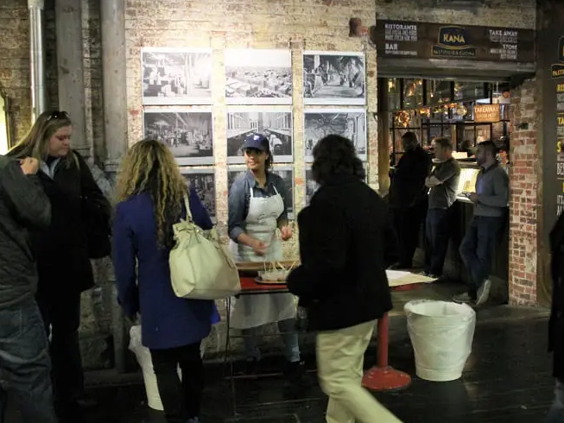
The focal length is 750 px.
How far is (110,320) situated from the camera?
5855 mm

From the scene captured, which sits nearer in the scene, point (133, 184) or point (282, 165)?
point (133, 184)

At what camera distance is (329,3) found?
19.8 feet

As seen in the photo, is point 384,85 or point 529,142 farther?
point 384,85

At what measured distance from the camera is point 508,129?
1105cm

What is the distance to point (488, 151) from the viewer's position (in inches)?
295

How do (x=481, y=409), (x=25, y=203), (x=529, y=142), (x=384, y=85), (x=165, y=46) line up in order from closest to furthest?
(x=25, y=203) → (x=481, y=409) → (x=165, y=46) → (x=529, y=142) → (x=384, y=85)

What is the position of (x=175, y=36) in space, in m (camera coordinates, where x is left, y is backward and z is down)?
(0.79, -5.73, -1.31)

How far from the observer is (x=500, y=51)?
6.99 metres

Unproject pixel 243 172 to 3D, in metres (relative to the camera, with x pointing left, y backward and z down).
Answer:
(0.30, -5.88, -0.30)

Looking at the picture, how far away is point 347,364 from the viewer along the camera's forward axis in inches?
144

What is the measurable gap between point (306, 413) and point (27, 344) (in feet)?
6.02

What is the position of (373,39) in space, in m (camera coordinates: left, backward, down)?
(-0.76, -6.19, -1.42)

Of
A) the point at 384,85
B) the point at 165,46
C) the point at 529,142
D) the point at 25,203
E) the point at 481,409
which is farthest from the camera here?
the point at 384,85

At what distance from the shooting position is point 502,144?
10723 millimetres

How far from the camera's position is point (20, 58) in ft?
18.4

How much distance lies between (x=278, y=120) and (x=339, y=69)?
664mm

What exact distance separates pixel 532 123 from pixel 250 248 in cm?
347

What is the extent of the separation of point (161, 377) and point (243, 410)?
3.30ft

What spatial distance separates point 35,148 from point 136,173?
0.86 metres

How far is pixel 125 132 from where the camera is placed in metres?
5.63

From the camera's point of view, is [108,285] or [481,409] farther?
[108,285]

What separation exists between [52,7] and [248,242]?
228 centimetres
